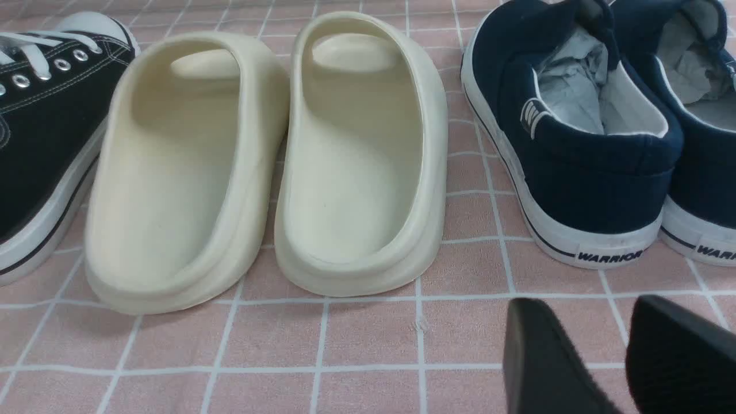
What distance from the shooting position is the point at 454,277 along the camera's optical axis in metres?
0.28

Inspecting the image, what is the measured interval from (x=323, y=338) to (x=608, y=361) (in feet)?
0.45

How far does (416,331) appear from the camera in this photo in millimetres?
262

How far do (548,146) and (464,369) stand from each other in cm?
11.6

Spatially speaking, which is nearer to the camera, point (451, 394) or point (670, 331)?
point (670, 331)

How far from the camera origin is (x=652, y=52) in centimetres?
30.2

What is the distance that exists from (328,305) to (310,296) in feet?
0.04

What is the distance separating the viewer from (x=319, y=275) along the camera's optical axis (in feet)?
0.87

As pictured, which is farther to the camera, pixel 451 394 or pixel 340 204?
pixel 340 204

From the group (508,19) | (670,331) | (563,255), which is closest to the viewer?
(670,331)

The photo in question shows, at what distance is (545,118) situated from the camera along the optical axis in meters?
0.26

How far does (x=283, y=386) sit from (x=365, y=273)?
0.215ft

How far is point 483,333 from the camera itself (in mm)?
260

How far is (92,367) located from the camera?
0.850 feet

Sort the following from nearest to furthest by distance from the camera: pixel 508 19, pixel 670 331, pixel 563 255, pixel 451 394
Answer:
pixel 670 331
pixel 451 394
pixel 563 255
pixel 508 19

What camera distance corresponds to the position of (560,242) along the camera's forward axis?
28.0 centimetres

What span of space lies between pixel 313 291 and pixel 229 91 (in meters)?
0.21

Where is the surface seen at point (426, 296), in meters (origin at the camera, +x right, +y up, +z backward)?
(0.026, -0.043, -0.277)

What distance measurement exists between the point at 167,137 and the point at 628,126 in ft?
0.96

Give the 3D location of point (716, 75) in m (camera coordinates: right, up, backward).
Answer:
(0.204, 0.085, -0.316)

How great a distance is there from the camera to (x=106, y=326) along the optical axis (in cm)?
27.6

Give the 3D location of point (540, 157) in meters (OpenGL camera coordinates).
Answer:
(0.083, 0.031, -0.269)

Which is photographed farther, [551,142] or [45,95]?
[45,95]
